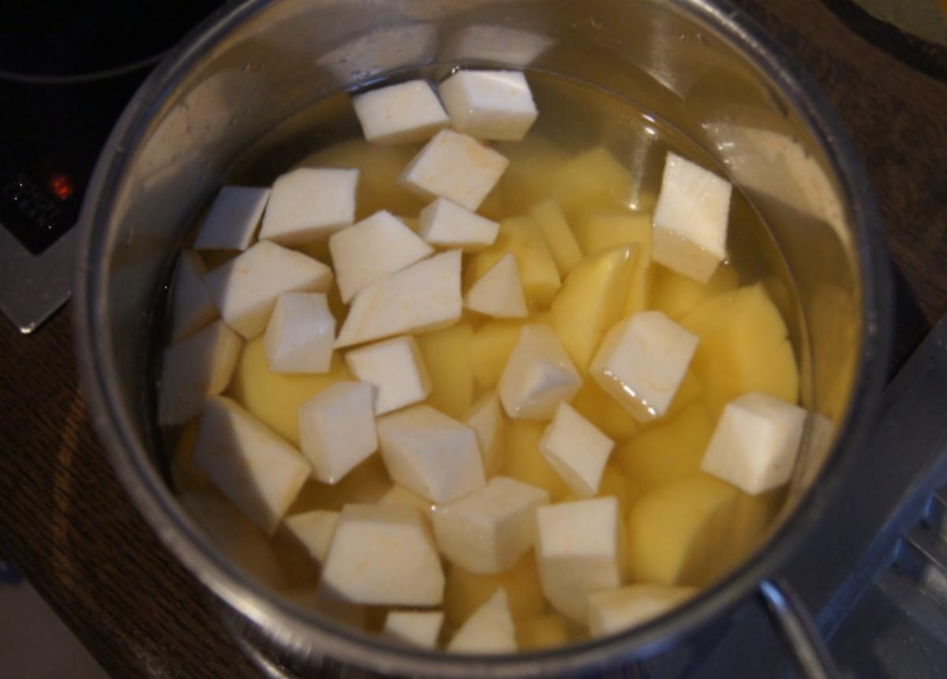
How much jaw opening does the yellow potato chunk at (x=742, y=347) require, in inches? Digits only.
1.1

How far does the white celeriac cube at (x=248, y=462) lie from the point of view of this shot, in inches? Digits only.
12.6

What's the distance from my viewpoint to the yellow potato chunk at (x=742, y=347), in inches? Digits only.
13.6

